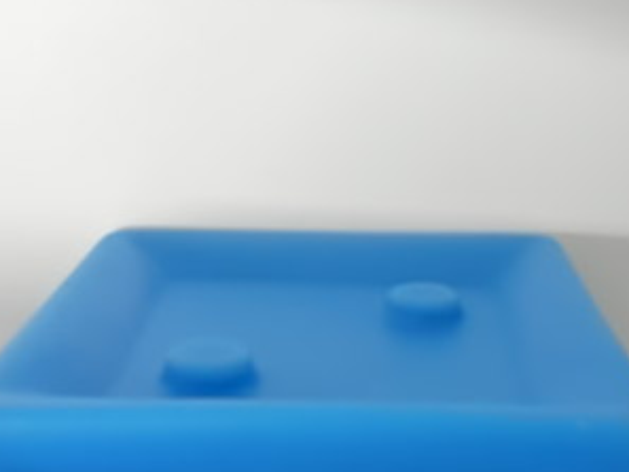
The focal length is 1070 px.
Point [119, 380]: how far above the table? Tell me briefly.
It's 3.8 centimeters up.
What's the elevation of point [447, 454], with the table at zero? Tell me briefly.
It's 4.7 centimeters up.
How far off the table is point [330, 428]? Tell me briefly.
Its height is 4.7 centimeters.
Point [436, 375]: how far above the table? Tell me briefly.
It's 3.6 centimeters up.
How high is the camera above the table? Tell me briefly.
It's 12.3 centimeters up.
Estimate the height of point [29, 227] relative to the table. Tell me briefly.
Its height is 0.0 centimeters.
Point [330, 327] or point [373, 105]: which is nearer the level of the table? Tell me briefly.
It's point [373, 105].
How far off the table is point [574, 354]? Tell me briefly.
Its height is 3.3 centimeters.
